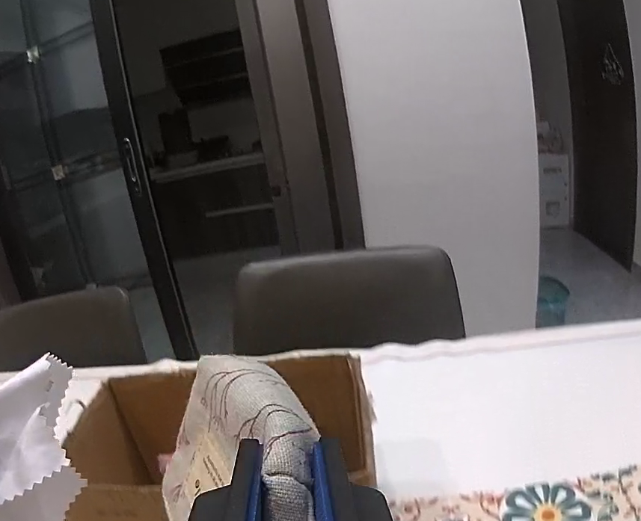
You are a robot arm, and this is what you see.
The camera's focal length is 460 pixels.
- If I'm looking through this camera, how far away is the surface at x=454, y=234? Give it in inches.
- 57.0 inches.
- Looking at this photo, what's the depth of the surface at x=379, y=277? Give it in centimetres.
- 73.5 centimetres.
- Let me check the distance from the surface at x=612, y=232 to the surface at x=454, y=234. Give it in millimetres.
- 2000 millimetres.
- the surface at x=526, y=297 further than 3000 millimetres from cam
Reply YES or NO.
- NO.
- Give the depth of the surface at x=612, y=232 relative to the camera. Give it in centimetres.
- 269.1 centimetres.
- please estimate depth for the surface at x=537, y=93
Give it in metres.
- 3.349 metres.
